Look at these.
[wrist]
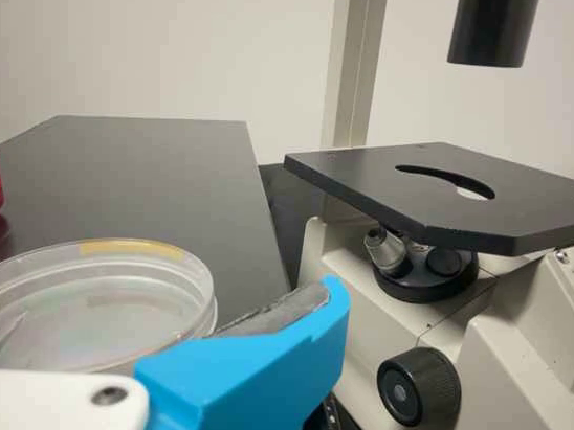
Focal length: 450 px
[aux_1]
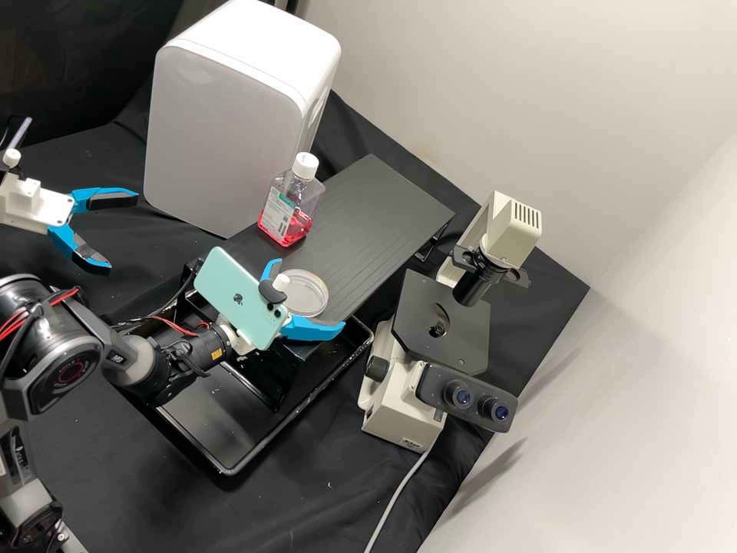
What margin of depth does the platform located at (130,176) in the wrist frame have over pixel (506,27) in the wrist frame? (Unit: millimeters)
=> 88 millimetres
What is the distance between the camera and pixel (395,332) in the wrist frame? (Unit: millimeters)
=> 325 millimetres
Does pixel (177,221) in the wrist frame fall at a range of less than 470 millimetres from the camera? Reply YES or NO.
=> YES
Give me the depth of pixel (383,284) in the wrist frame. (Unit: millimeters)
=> 345 millimetres
